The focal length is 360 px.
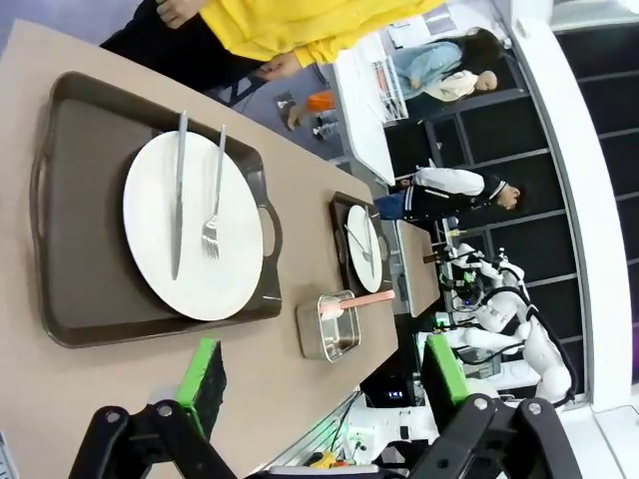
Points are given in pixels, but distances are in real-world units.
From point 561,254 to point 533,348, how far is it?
3162 mm

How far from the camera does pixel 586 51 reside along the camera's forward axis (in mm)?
2909

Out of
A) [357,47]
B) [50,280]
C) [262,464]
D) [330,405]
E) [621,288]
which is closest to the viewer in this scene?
[50,280]

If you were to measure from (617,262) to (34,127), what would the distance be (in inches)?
172.26

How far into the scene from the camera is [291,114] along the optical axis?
2.650m

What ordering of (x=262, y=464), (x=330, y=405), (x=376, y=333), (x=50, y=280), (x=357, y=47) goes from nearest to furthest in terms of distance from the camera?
(x=50, y=280), (x=262, y=464), (x=330, y=405), (x=376, y=333), (x=357, y=47)

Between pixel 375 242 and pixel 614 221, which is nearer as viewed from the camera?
pixel 375 242

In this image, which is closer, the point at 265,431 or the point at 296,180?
the point at 265,431

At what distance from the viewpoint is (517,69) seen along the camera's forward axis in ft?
11.154

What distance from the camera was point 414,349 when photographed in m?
2.066

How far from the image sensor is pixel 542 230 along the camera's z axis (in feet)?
11.520

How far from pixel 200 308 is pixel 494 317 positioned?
1.105 meters

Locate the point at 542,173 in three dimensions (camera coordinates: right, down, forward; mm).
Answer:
(2490, -798, 3446)

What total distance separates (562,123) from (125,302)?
416.7cm

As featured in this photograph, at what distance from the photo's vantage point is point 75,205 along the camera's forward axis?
31.6 cm

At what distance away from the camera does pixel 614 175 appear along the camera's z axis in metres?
2.916

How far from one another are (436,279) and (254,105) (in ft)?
6.252

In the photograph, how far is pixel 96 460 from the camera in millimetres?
70

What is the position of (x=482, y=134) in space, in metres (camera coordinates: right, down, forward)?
(1.879, -1.268, 3.733)

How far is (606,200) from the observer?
294.5 centimetres

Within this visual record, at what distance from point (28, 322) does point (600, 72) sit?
4.792m

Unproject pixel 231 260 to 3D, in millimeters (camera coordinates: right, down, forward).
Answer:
(-125, 23, 509)

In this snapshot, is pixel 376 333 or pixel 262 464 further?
pixel 376 333
